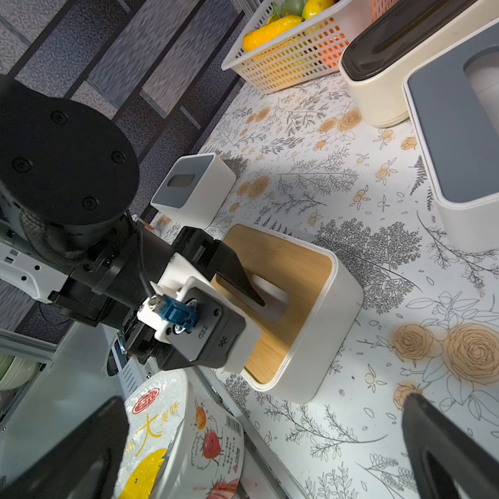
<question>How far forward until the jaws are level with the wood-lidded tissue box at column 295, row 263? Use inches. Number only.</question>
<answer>6.4</answer>
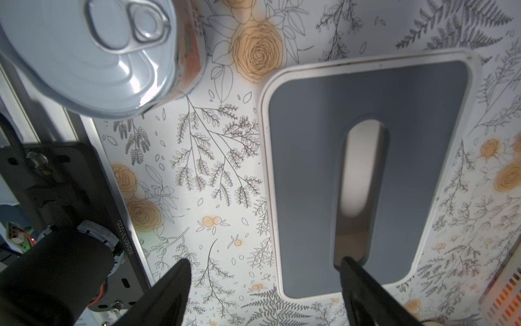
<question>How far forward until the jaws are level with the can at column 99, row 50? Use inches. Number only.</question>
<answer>1.2</answer>
